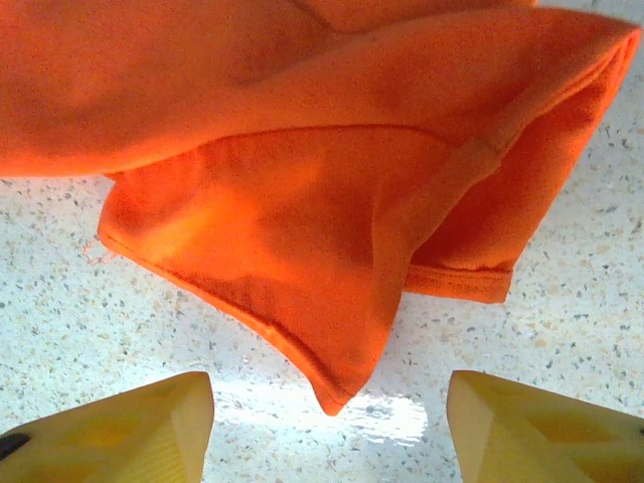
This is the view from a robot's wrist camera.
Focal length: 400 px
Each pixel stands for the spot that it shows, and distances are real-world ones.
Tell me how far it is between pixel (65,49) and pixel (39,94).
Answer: around 1.0 inches
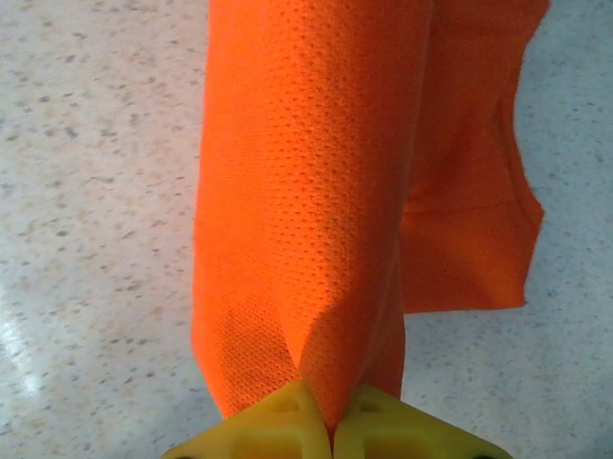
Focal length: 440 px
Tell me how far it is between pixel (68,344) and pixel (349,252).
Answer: around 7.6 inches
